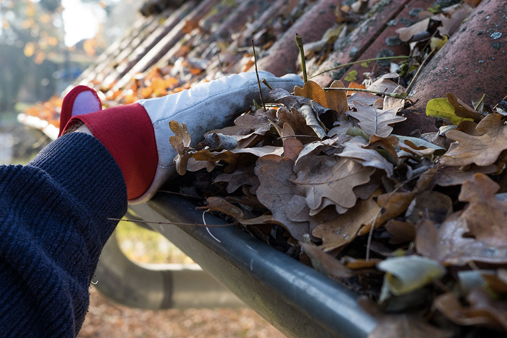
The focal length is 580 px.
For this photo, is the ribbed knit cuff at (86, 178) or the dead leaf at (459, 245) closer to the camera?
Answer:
the dead leaf
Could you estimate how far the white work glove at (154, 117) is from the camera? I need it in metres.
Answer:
0.542 metres
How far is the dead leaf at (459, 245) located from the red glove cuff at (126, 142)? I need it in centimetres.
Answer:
31.8 centimetres
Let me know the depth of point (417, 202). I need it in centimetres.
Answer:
37.0 centimetres
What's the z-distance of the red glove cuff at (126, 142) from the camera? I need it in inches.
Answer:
20.9 inches
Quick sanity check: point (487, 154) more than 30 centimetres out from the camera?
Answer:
yes
